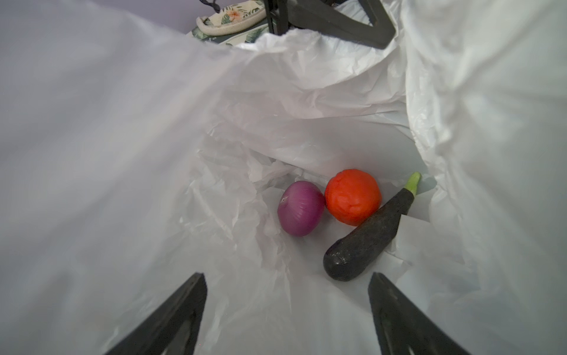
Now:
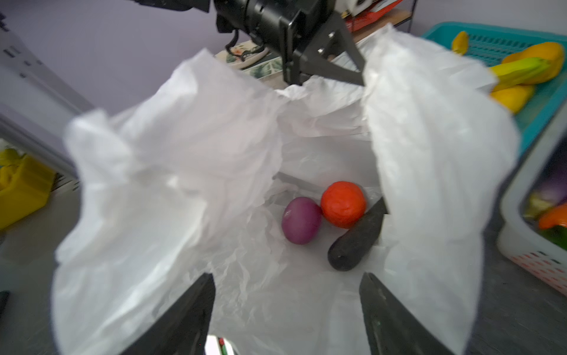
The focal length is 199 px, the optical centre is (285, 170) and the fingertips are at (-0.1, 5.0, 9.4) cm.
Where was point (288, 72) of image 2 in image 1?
[275, 26]
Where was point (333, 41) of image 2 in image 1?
out of view
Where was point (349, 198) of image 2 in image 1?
[360, 191]
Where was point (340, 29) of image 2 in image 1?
out of view
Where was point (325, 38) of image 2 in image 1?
out of view
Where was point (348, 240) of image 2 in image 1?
[350, 245]
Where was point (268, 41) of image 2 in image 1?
out of view
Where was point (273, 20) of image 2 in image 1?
out of view
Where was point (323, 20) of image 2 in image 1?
out of view
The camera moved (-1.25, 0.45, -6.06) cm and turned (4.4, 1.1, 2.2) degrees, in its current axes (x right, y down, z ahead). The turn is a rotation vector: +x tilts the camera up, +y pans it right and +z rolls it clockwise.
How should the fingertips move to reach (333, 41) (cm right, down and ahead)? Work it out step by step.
Match in image 1: out of view, so can't triangulate
Depth ≈ 21.8 cm
Right of the camera ≈ 5.3 cm
Down from the camera ≈ -13.2 cm
Offset = (right, down, depth) − fingertips = (5.3, -13.2, 21.8) − (-0.1, 5.0, 9.4) = (5.4, -18.2, 12.4) cm
Between the fingers? no
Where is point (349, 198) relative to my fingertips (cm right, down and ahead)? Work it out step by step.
Match in image 1: (360, 191)
Lens distortion: small
With the camera's turn undone = (360, 191) rotated by (-4.4, -1.1, -2.2) degrees = (357, 204)
Parallax in x = 357 − 349 = 8 px, too small to triangulate
Depth ≈ 31.9 cm
Right of the camera ≈ 10.3 cm
Down from the camera ≈ 4.2 cm
Offset = (right, down, depth) − fingertips = (10.3, 4.2, 31.9) − (-0.1, 5.0, 9.4) = (10.4, -0.8, 22.5) cm
Between the fingers? no
